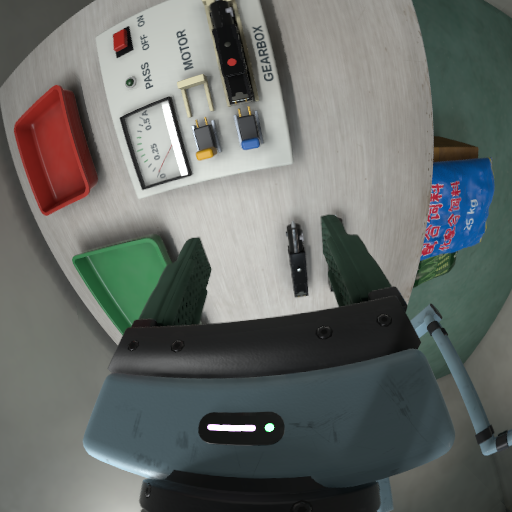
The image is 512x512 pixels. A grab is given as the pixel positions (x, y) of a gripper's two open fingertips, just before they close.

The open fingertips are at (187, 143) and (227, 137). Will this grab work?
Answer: Yes

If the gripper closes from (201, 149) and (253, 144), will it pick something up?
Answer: No

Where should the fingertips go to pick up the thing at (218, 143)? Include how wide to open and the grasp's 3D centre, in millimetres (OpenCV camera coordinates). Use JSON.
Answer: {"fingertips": [[188, 141], [224, 132]], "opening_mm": 41, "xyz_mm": [-52, -126, 219]}

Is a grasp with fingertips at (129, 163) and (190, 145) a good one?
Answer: Yes

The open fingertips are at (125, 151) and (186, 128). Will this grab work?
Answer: Yes

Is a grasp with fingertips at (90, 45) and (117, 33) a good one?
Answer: No

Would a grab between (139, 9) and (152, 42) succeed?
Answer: No

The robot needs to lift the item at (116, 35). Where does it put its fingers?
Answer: [[108, 47], [136, 33]]

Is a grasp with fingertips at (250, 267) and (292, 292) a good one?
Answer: No

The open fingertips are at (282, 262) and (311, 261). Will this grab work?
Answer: Yes

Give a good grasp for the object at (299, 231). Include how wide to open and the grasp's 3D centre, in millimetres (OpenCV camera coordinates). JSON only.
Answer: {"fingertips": [[282, 261], [311, 256]], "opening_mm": 45, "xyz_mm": [62, 4, 345]}

